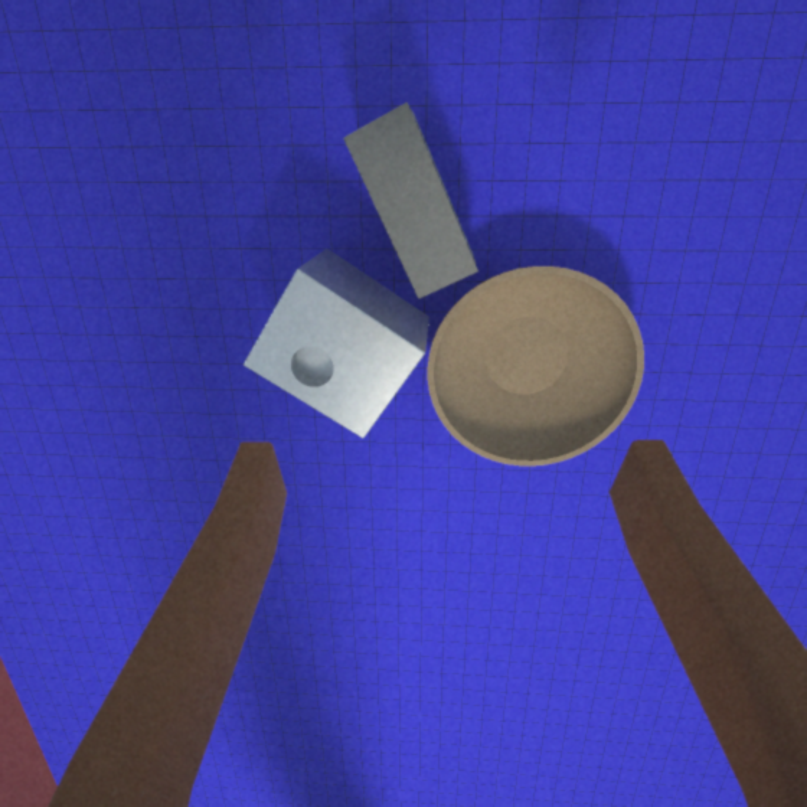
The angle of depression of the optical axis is 65 degrees.
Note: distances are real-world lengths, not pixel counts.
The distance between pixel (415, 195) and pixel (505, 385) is 11.7 centimeters.
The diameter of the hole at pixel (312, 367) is 1.9 centimeters.
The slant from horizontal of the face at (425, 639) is 0 degrees.
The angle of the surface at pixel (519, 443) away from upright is 39 degrees.
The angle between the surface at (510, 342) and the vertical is 90 degrees.
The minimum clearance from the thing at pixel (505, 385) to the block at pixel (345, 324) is 0.4 centimeters.
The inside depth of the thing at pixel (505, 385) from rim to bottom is 2.6 centimeters.
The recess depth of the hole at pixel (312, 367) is 0.9 centimeters.
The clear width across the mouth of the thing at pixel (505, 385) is 9.6 centimeters.
